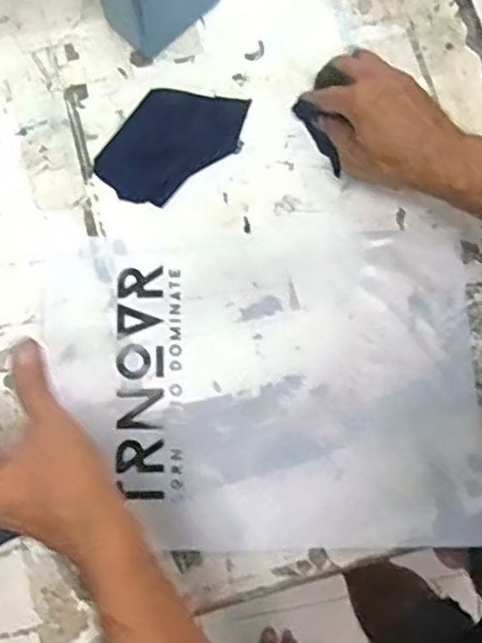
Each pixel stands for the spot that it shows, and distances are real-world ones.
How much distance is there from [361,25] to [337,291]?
239mm

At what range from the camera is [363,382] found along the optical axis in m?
0.55

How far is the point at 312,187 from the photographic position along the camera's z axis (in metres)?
0.56

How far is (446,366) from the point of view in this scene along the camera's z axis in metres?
0.55

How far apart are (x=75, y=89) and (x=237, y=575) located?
42.0 cm

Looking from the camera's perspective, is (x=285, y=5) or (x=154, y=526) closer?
(x=154, y=526)

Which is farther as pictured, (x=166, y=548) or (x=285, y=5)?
(x=285, y=5)

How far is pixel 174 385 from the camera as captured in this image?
21.37 inches

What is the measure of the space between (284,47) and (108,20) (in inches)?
6.16

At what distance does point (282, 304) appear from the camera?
55.4 centimetres

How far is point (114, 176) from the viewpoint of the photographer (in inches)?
21.69

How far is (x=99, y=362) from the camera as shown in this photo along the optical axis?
1.781ft

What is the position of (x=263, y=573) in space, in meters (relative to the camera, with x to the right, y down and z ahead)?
(0.016, 0.190, 0.528)

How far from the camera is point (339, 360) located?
0.55m

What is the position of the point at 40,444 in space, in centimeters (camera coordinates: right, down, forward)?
(-11.4, 7.0, 38.2)

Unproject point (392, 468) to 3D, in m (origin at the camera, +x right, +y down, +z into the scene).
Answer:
(0.118, 0.114, 0.542)

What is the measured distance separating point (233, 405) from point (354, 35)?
33.9 cm

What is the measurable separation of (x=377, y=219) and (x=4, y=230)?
0.32 metres

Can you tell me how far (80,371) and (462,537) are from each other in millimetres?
321

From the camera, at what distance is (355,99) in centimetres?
49.0
